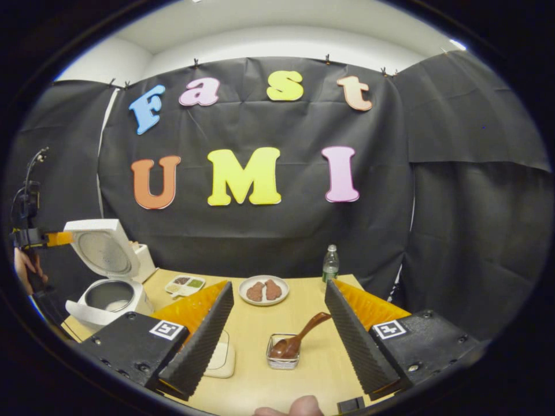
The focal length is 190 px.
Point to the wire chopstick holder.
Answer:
[282, 362]

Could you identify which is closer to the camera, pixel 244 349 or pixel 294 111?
pixel 244 349

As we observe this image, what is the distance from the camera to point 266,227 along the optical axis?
885 millimetres

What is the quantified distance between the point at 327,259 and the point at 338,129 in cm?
75.3

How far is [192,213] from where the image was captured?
2.836 feet

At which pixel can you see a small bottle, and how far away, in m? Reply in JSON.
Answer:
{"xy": [330, 264], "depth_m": 0.639}

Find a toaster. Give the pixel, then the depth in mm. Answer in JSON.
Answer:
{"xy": [143, 260], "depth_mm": 683}

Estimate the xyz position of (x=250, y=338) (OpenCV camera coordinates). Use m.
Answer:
(-0.080, 0.434, 0.417)

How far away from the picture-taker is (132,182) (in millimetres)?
762

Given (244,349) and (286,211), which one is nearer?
(244,349)

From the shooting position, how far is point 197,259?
87.4 cm

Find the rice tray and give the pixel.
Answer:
(221, 358)

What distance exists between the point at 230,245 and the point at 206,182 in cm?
37.2

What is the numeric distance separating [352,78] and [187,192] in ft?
4.274

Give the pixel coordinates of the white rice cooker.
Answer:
(106, 297)

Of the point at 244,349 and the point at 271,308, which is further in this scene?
the point at 271,308

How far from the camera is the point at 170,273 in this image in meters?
0.778

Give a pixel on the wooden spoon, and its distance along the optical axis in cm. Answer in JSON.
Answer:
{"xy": [299, 338], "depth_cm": 32.7}

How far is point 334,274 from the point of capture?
63.7cm

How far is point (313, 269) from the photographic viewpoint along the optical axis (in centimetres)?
90.7

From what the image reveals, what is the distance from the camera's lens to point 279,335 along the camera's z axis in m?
0.428

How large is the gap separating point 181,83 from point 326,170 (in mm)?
1035

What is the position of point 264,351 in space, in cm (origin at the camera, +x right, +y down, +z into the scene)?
(-3.6, 44.4, 36.1)
